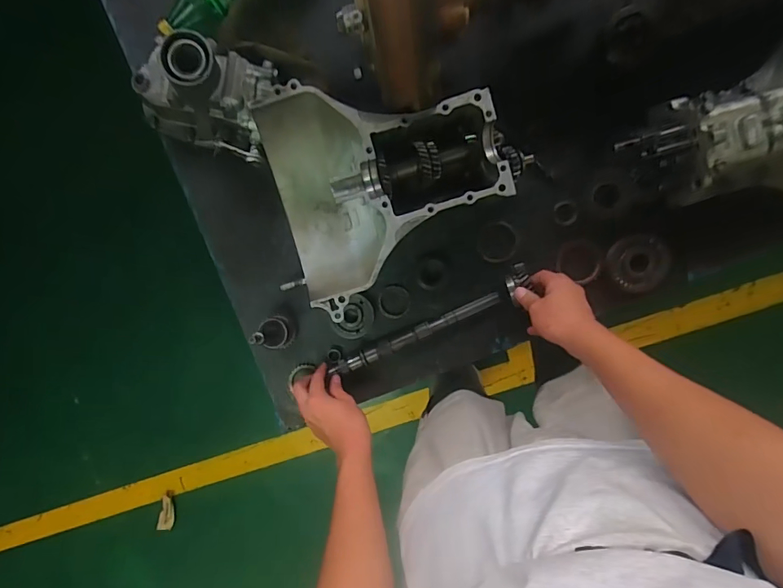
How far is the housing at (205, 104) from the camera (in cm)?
62.3
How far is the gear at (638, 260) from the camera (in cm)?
64.9
